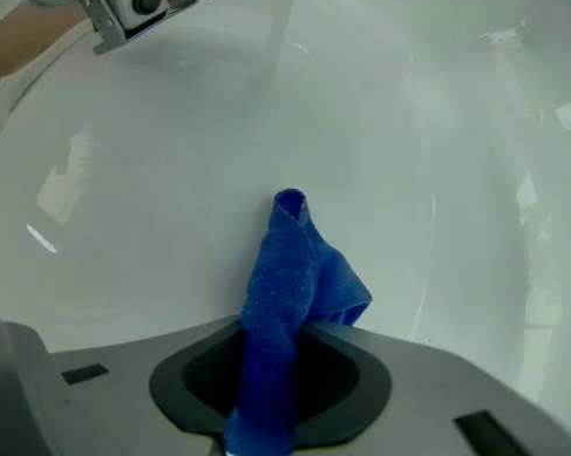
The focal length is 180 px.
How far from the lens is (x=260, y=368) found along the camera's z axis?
0.072 m

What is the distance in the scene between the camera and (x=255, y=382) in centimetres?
7.1

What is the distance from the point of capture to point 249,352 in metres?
0.076

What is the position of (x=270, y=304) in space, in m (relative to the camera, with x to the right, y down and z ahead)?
(-0.008, 0.039, 0.086)

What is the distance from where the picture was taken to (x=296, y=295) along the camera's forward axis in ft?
0.295

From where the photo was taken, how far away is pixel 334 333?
0.079 m

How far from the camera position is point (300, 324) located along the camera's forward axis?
0.290 ft

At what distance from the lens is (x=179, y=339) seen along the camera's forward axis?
64 millimetres

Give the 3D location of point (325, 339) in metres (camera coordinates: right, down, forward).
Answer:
(0.019, 0.052, 0.074)

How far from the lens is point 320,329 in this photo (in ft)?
0.272

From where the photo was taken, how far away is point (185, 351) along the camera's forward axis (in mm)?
56
